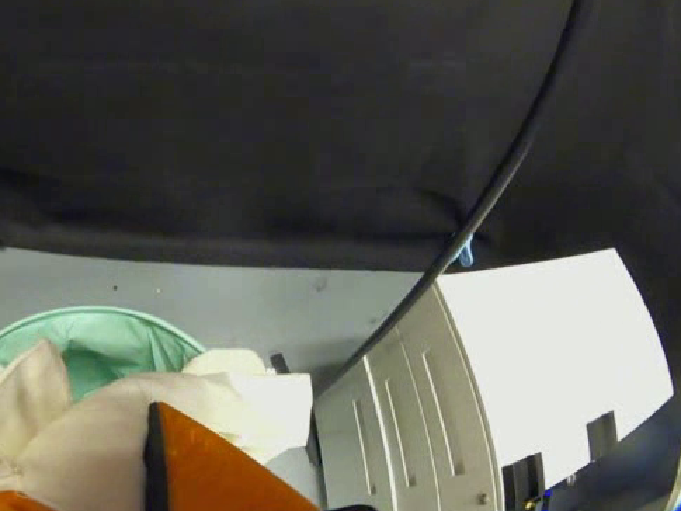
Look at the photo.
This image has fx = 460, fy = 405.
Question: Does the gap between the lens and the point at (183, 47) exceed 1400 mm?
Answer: No

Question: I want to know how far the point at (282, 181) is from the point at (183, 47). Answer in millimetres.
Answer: 447

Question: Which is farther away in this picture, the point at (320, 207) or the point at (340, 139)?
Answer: point at (320, 207)

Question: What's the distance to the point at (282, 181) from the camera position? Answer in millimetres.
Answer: 1059

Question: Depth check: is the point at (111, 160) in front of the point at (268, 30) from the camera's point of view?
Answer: No

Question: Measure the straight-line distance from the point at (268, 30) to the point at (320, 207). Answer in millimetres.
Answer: 557

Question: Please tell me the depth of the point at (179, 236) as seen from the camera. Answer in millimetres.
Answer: 1150

